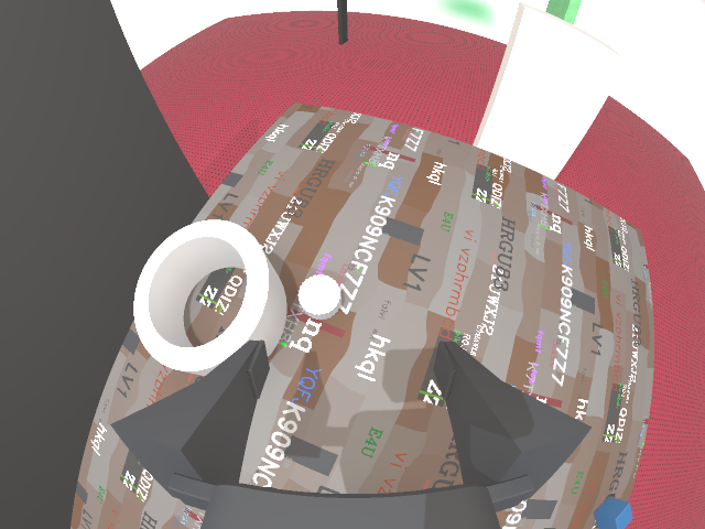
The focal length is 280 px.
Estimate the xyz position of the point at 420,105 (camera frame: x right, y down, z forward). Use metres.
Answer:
(0.485, -1.140, 1.754)

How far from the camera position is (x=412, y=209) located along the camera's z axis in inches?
9.45

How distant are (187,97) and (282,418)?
287.5 centimetres

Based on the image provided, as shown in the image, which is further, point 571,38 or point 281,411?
point 571,38

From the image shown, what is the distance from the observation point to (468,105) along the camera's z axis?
5.864 ft

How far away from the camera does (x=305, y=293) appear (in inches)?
7.59

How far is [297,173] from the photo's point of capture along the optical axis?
0.26 meters

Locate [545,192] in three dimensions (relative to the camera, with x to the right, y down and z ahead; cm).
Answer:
(21.4, -8.0, 25.4)

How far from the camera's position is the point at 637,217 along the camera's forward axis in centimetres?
134.8

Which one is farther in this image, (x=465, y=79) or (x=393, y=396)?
(x=465, y=79)

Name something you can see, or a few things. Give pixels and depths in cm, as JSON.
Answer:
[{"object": "cap", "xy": [320, 297], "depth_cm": 19.2}]

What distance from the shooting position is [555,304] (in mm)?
198

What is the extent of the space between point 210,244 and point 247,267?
0.147ft

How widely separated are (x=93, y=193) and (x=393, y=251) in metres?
0.55

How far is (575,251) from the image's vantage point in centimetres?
22.1

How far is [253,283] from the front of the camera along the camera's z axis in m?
0.16

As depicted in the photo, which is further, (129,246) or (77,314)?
(129,246)

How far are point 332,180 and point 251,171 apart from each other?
0.283 ft
